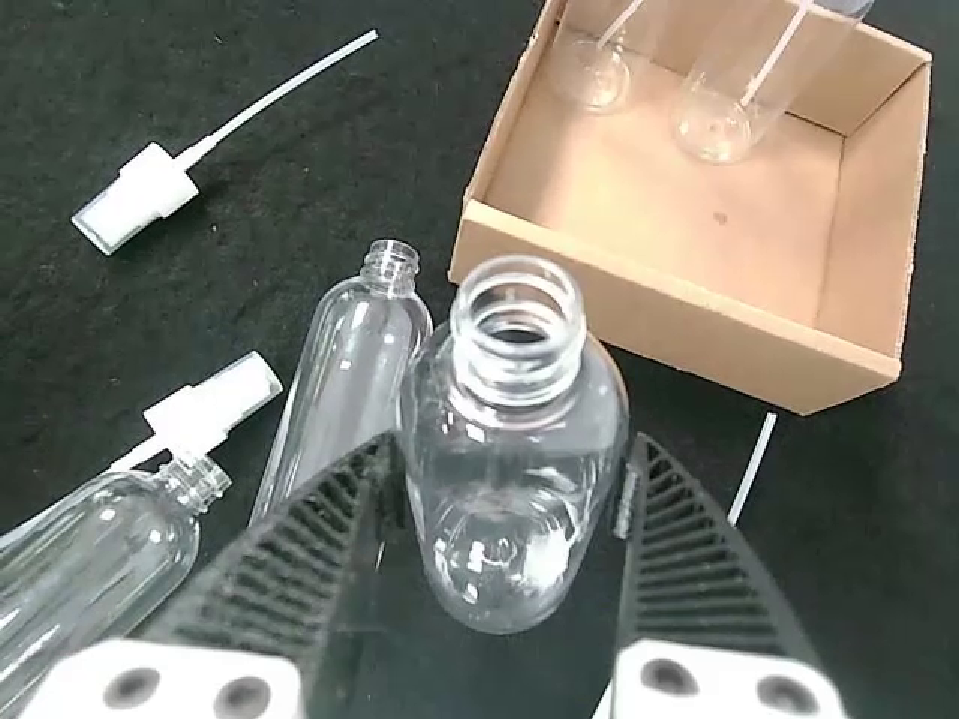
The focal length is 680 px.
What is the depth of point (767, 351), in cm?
22.3
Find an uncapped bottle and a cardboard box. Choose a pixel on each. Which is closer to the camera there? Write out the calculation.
Uncapped bottle: at (513, 405), depth ≈ 11.0 cm
Cardboard box: at (660, 321), depth ≈ 23.2 cm
Depths: 11.0 < 23.2
Answer: uncapped bottle
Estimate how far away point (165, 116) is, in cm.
26.4
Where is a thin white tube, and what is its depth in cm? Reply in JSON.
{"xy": [755, 466], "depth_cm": 25.2}
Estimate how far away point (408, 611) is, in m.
0.225
